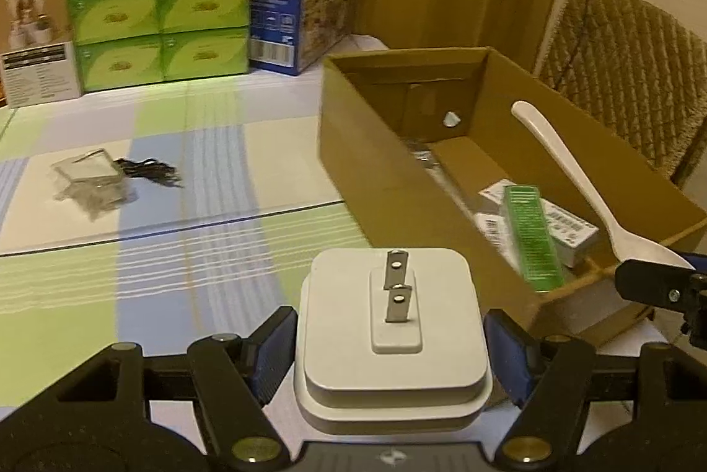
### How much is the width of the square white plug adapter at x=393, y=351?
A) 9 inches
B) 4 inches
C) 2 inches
C

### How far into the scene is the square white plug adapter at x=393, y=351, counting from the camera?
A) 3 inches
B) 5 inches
B

